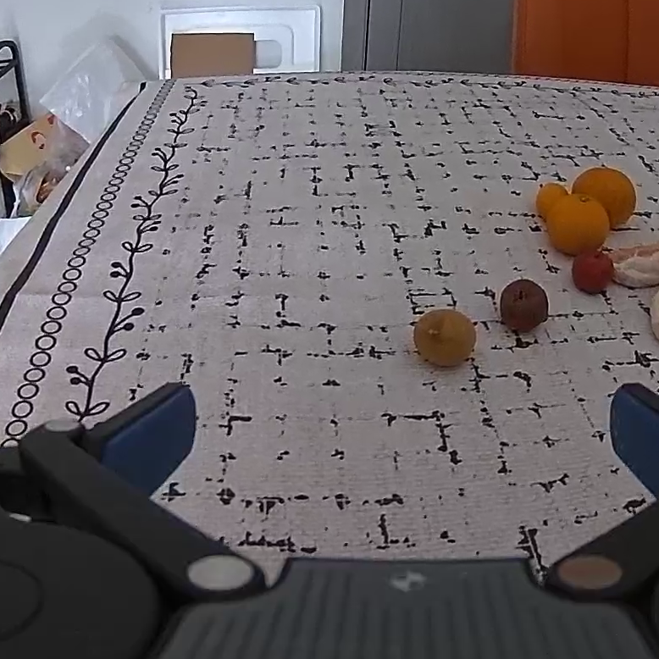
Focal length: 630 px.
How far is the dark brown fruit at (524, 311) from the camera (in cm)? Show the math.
Real size ≈ 2.6 cm
Endpoints: (524, 279), (524, 331)
Apparent size = 331 - 279 = 52 px
Depth = focal length × real size / apparent size = 630 × 2.6 / 52 = 31.5 cm
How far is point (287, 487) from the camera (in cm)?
22.1
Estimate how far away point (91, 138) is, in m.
1.536
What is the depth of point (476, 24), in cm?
180.9
